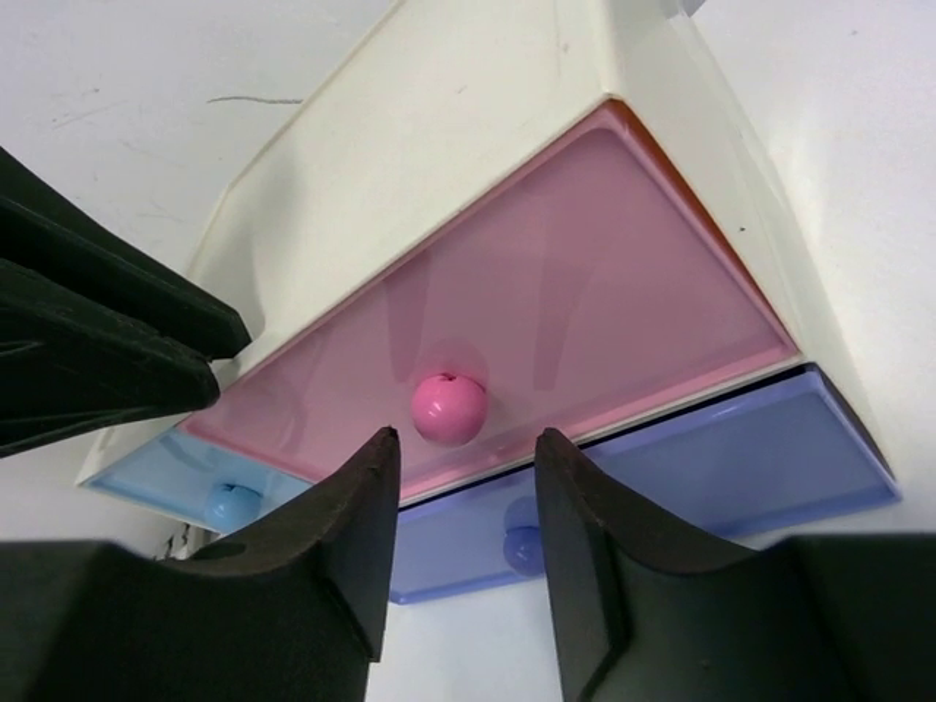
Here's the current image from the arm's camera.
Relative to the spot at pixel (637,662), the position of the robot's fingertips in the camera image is higher.
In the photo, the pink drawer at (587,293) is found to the right of the gripper.
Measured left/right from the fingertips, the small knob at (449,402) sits 0.4 centimetres to the left.
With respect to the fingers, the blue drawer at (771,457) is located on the right.
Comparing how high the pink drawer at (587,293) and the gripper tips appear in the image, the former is higher.
